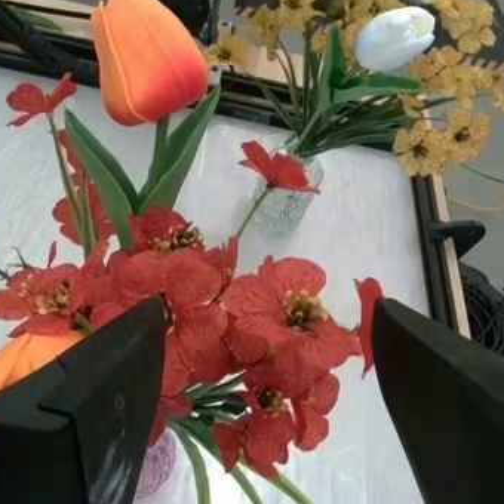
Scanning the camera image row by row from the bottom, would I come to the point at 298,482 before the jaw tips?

Yes.

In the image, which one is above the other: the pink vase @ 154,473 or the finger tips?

The finger tips.

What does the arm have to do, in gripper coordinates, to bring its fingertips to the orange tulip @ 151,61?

Left: 1.3 inches / up: 2.2 inches / forward: 2.5 inches.

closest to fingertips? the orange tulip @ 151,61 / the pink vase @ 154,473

The orange tulip.

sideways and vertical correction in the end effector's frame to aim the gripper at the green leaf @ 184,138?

Left: 1.0 inches / up: 1.1 inches.

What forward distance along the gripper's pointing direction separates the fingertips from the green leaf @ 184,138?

3.5 inches.

